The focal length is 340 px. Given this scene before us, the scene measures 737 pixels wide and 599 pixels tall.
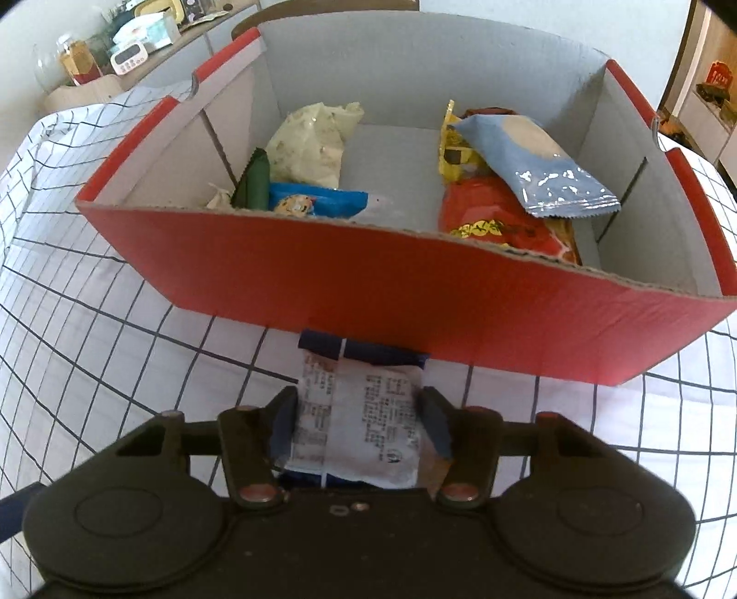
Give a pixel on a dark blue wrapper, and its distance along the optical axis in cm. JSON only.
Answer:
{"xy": [368, 347], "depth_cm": 16.9}

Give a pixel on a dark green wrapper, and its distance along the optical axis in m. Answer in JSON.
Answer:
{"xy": [253, 182], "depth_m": 0.195}

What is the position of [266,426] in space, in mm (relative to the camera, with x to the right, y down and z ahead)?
(-27, 32, 91)

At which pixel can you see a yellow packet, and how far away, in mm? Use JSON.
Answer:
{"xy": [454, 152], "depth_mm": 167}

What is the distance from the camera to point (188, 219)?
0.095m

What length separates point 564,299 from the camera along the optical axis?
8.6 centimetres

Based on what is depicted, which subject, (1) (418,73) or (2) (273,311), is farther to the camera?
(1) (418,73)

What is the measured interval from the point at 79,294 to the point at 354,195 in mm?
250

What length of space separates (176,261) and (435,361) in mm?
135

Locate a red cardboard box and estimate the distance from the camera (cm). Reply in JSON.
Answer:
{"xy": [368, 295], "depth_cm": 11.7}

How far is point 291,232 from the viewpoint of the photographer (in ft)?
0.296

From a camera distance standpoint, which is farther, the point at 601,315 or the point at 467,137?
the point at 467,137

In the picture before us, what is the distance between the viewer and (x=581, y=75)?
0.557 feet

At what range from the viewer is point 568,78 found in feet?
0.581

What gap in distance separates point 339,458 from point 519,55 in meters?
0.281

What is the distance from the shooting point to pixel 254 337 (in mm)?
192

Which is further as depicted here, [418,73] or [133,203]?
[418,73]

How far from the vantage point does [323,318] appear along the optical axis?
153 mm

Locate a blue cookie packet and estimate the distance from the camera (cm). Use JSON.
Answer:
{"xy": [318, 202], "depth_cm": 18.5}

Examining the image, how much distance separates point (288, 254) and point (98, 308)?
0.219 metres

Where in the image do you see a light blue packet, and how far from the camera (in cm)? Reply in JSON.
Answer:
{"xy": [534, 166], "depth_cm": 13.0}

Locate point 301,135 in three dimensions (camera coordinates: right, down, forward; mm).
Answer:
(-40, -121, 208)

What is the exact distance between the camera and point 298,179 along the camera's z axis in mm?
209
